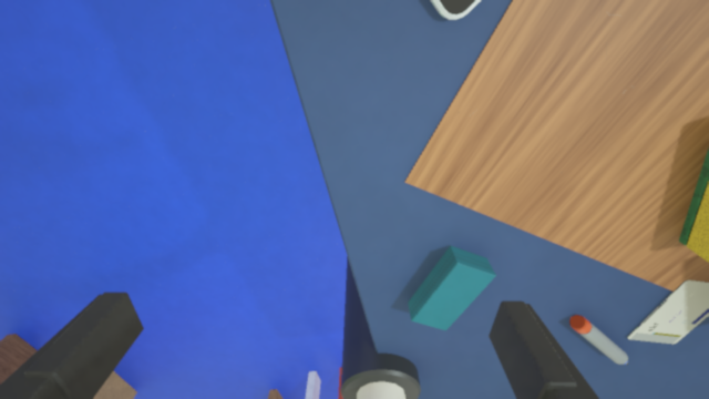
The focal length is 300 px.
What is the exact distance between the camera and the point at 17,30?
87.7 cm

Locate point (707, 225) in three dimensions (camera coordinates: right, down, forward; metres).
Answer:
(0.253, 0.019, 0.214)

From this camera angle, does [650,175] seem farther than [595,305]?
No

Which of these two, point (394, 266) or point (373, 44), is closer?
point (373, 44)

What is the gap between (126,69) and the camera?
929mm

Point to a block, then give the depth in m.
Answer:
[450,288], 0.245 m

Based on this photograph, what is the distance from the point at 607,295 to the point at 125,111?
129.1 centimetres

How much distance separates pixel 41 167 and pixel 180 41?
76.7 centimetres

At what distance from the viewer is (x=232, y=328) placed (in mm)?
1591

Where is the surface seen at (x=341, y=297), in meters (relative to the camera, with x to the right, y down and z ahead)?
(-0.062, 0.479, 1.457)

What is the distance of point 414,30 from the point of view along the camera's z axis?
168 millimetres

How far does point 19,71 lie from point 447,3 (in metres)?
1.381

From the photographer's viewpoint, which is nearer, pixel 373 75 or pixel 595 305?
pixel 373 75

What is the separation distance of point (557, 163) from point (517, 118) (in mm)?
48

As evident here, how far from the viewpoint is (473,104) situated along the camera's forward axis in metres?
0.188

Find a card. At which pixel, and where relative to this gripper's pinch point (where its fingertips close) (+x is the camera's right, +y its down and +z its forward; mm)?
(676,314), offset (321, 75, 197)

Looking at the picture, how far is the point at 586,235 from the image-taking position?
9.46 inches

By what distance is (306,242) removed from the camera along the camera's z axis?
50.38 inches

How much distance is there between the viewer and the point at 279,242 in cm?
128.1

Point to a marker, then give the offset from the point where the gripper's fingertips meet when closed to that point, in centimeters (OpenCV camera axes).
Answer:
(598, 339), offset (24.8, 10.1, 19.9)
